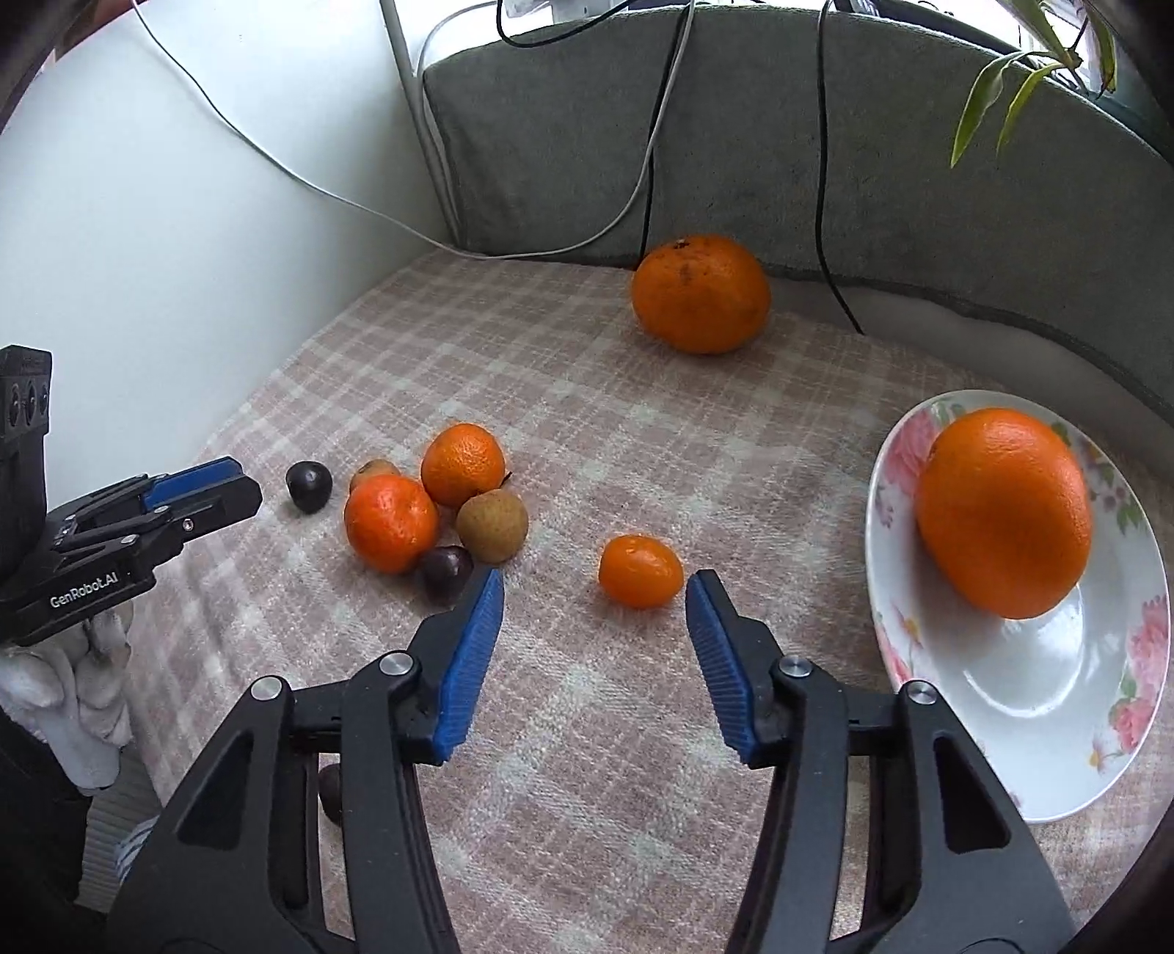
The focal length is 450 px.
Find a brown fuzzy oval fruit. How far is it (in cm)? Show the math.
Location: (491, 521)
Endpoints: (478, 495), (510, 558)
Size in the image = sqrt((510 - 478)**2 + (558 - 495)**2) = 71 px
Actual size ~ 2.6 cm
Distance from the camera = focal length * actual size / size in the image = 450 * 2.6 / 71 = 16.5 cm
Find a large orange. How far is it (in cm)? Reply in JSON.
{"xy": [698, 289], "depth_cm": 19.8}
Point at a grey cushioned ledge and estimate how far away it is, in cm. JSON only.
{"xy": [511, 120], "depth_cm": 27.8}
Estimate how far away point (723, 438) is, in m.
0.197
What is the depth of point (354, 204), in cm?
31.7
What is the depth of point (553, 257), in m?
0.366
